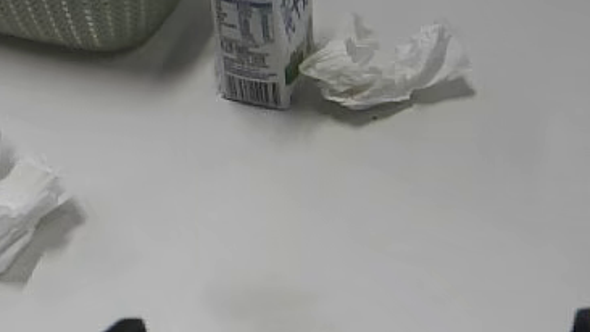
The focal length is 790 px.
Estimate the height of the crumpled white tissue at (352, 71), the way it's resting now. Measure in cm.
It stands 4.0 centimeters high.
